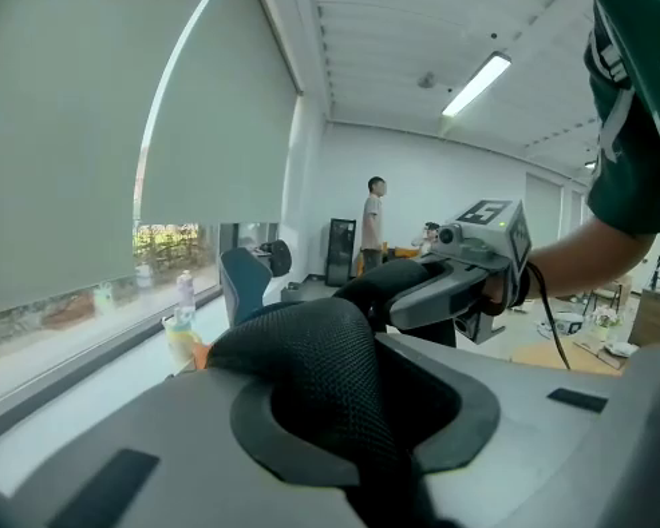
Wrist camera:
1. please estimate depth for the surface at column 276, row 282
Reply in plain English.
Measured from the camera, the surface at column 276, row 282 is 2007 mm away.
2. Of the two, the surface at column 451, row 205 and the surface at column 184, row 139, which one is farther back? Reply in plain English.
Of the pair the surface at column 451, row 205 and the surface at column 184, row 139, the one farther out is the surface at column 451, row 205.
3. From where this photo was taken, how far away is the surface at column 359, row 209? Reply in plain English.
The surface at column 359, row 209 lies at roughly 3288 mm from the camera.
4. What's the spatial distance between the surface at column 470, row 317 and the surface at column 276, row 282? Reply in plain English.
A string stretched from the surface at column 470, row 317 to the surface at column 276, row 282 would measure 1948 mm.
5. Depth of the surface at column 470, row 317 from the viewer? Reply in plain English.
From where the picture was taken, the surface at column 470, row 317 is about 185 mm away.
